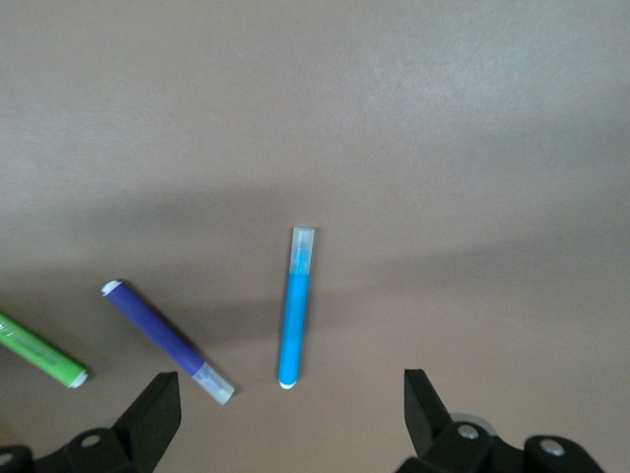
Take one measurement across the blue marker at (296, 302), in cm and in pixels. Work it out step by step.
Real span ≈ 13.2 cm
Endpoints: (287, 389), (304, 228)
Span in pixels = sqrt((304 - 287)^2 + (389 - 228)^2) = 162 px
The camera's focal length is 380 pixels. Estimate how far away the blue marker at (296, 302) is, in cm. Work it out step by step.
Distance = focal length * real span / span in pixels = 380 * 13.2 / 162 = 31.0 cm
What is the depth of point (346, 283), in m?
0.30
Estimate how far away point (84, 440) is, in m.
0.10
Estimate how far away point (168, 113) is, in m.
0.27
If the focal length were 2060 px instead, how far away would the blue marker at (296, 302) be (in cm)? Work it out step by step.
Distance = focal length * real span / span in pixels = 2060 * 13.2 / 162 = 167.9 cm
